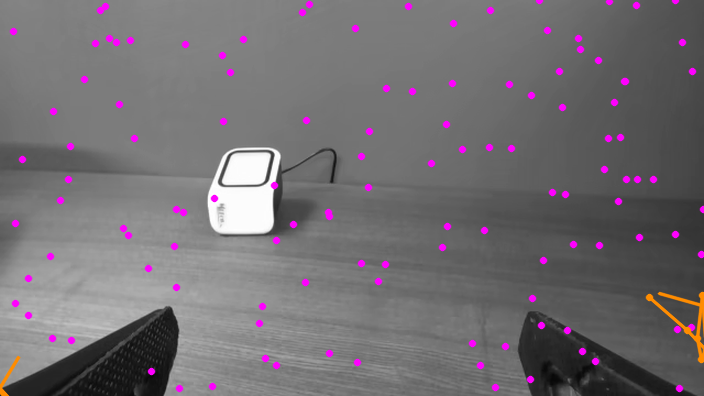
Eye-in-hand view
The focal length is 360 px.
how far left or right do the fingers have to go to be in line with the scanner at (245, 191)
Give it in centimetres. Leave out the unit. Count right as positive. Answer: -14.2
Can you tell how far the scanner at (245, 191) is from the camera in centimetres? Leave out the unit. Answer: 48.0
